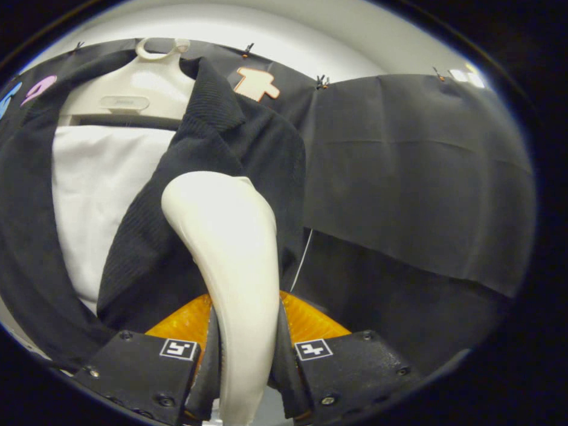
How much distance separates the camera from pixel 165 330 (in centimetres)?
7.0

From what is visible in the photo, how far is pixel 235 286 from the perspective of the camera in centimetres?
10.0

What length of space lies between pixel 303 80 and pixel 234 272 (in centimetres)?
82.7

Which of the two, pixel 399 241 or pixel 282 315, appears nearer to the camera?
pixel 282 315

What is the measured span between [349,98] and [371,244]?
23.98 inches

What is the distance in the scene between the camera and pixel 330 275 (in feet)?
2.423

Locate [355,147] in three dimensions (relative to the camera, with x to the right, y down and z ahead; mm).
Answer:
(250, -256, 617)

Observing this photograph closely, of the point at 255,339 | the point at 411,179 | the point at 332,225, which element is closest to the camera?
the point at 255,339

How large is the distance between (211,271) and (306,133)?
0.755 metres

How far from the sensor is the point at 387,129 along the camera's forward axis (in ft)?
1.739

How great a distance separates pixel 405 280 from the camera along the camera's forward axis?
51.5 centimetres

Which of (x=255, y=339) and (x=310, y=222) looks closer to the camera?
(x=255, y=339)

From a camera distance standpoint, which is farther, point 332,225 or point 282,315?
point 332,225

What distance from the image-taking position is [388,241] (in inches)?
20.96

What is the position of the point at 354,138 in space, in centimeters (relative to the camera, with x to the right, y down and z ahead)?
(25.4, -29.5, 61.7)

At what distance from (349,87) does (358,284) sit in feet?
2.828

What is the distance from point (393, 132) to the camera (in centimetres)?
51.8

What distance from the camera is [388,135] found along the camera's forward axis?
1.737ft

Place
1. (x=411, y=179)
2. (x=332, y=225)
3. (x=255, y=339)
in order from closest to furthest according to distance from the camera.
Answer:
(x=255, y=339) → (x=411, y=179) → (x=332, y=225)

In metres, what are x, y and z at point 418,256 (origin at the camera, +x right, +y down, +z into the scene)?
(0.395, 0.134, 0.462)

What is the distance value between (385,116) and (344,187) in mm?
331

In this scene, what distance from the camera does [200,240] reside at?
101 millimetres

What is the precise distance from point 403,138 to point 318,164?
0.340m
